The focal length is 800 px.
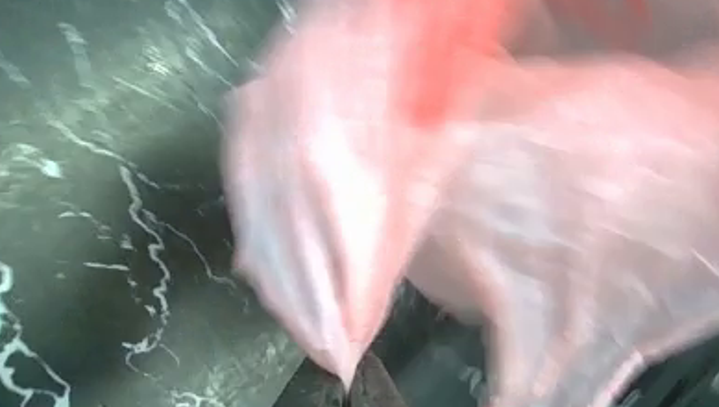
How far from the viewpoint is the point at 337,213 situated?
14.4 cm

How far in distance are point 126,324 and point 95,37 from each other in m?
0.120

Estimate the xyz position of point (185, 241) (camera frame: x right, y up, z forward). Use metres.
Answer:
(-0.075, -0.017, 0.343)

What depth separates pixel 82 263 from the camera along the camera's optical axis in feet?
1.062

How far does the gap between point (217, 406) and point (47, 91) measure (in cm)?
14.8

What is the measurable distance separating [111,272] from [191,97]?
84mm

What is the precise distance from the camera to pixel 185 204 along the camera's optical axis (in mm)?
345

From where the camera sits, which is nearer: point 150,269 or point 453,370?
point 150,269

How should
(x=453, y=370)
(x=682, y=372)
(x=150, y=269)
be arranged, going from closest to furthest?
(x=150, y=269) → (x=453, y=370) → (x=682, y=372)

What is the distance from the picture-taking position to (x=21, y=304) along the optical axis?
0.312 metres

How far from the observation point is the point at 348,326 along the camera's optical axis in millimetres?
134

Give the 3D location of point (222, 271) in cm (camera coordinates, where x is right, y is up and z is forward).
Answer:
(-6.0, -3.0, 34.8)

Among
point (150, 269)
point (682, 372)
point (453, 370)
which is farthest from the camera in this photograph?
point (682, 372)

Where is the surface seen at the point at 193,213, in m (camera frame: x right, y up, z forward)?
(-0.072, -0.005, 0.346)

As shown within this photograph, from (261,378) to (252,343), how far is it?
0.016 metres

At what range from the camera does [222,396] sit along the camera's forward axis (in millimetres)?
341

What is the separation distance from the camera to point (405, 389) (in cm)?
38.0

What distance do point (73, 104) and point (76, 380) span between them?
11.2 centimetres

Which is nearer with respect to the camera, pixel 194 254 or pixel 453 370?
pixel 194 254

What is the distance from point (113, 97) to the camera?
33.8cm

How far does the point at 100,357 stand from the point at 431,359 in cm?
15.6

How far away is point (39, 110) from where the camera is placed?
32.5 cm
